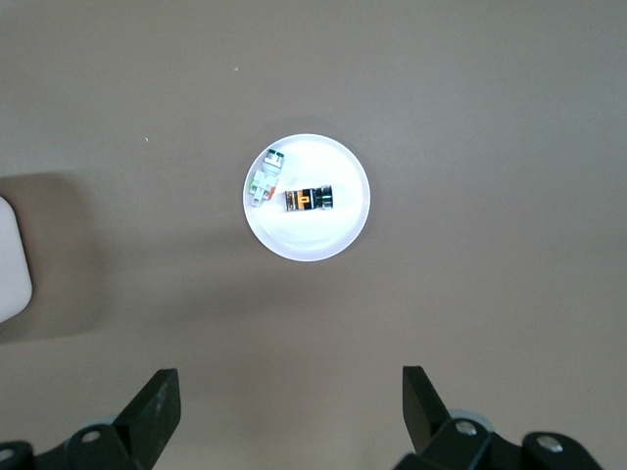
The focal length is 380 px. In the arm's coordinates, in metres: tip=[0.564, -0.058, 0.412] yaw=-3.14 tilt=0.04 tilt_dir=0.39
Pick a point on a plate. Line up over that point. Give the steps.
Plate: pixel (301, 235)
Going straight down, the gripper lands at: (316, 240)
Offset right in the image ~ -0.023 m
Offset up in the image ~ 0.007 m
Image right, in the arm's axes = (cos(yaw), sin(yaw)) = (cos(-3.14), sin(-3.14)) = (-1.000, -0.002)
Image up, in the arm's axes = (-sin(yaw), cos(yaw)) = (0.002, -1.000)
Move = offset right * image right + offset up * image up = -0.023 * (-1.000, -0.002) + 0.007 * (0.002, -1.000) = (0.023, -0.007) m
Target = tip + move = (0.564, -0.058) + (0.023, -0.007) = (0.587, -0.065) m
Distance to move = sqrt(0.023**2 + (-0.007)**2) = 0.024 m
Lined up already (within 0.02 m)? 0.024 >= 0.02, so no
